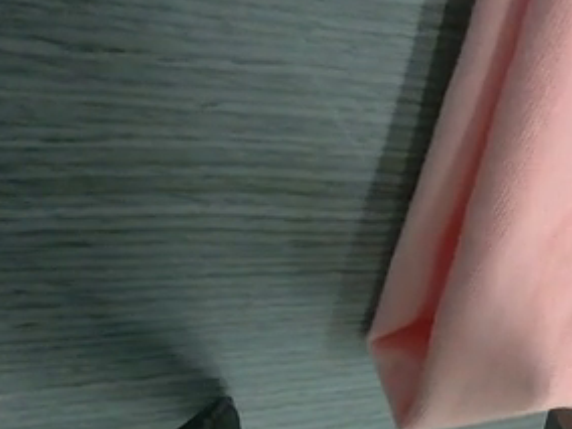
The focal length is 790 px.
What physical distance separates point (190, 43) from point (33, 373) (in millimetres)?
58

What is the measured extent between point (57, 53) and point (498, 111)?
2.59 inches

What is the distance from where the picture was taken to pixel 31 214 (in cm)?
12.0

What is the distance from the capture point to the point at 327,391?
15.9 cm

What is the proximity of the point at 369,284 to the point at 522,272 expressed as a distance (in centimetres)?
2.9

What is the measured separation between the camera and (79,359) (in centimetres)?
13.4

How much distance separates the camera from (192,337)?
141 millimetres

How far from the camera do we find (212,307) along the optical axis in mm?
139

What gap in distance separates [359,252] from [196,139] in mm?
38

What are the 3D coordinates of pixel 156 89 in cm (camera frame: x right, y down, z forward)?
(-1.8, -1.7, 11.9)

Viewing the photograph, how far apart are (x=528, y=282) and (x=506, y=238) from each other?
0.01m

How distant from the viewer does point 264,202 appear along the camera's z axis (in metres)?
0.13

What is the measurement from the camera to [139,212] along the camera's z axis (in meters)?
0.13

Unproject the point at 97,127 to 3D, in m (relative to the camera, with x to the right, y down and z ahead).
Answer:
(-0.026, -0.012, 0.118)

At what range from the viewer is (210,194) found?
0.13 m

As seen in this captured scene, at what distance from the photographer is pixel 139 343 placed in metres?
0.14

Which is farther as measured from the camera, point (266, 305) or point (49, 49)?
point (266, 305)

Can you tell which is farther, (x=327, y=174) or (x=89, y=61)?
(x=327, y=174)

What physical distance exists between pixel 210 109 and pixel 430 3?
0.04m

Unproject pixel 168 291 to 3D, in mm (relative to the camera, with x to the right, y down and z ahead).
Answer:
(-19, 13, 135)
